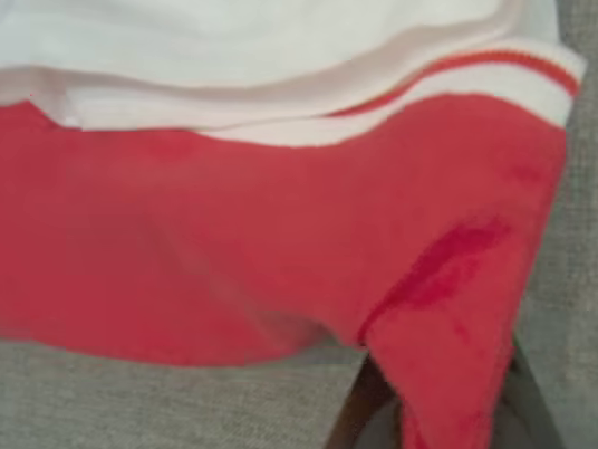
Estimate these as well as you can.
1. In three-dimensional space, how far apart are the spot at (47,72) and the spot at (20,30)?
1 cm
2. depth of the white sleeve located at (244,36)
Roughly 11 cm from the viewpoint.
3. The spot at (293,22) is how far from the camera?
I'd say 11 cm.
4. Next: the spot at (20,30) or the spot at (391,88), which is closer to the camera?
Closer: the spot at (391,88)
5. 30 cm — is the spot at (119,435) closer than that to the camera? (yes/no)
Yes
6. Of the spot at (34,445) and the spot at (47,72), is the latter farther from the camera? (yes/no)
No
